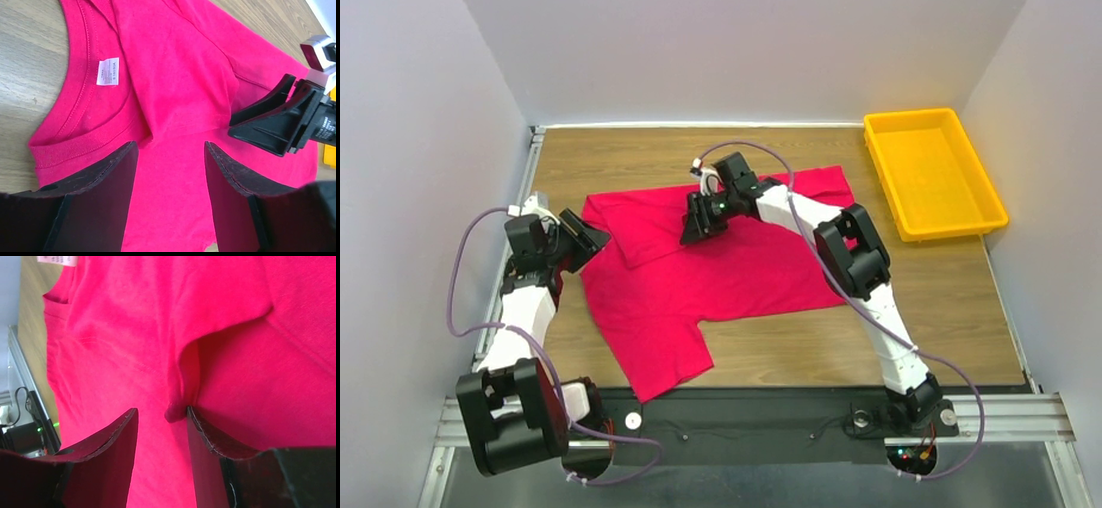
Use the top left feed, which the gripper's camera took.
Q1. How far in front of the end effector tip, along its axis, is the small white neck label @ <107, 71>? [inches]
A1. About 3 in.

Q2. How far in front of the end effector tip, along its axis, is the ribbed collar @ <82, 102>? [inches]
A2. About 3 in.

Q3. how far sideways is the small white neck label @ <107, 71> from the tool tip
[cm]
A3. Left by 6 cm.

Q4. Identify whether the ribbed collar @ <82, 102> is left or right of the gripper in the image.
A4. Left.

